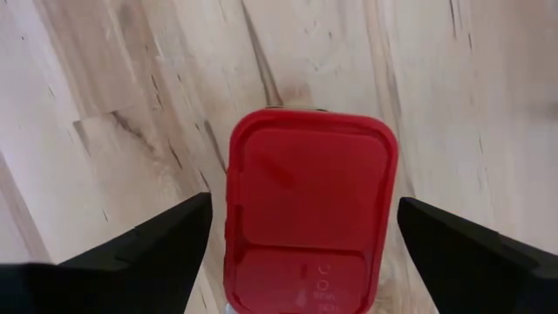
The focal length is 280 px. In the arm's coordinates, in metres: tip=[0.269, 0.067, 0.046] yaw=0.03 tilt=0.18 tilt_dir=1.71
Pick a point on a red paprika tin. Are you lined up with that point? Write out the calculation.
Red paprika tin: pixel (311, 209)
Where the gripper would land: (307, 207)
Offset right in the image ~ -0.002 m
Offset up in the image ~ 0.010 m
Image right, in the arm's axes = (cos(yaw), sin(yaw)) = (cos(0.03), sin(0.03)) = (1.000, 0.030)
Image up, in the arm's axes = (-sin(yaw), cos(yaw)) = (-0.030, 1.000)
Move = offset right * image right + offset up * image up = -0.002 * (1.000, 0.030) + 0.010 * (-0.030, 1.000) = (-0.002, 0.010) m
Target = tip + move = (0.269, 0.067) + (-0.002, 0.010) = (0.267, 0.077) m
Distance to move = sqrt((-0.002)**2 + 0.010**2) = 0.010 m
Lined up (within 0.02 m)? 0.010 < 0.02, so yes
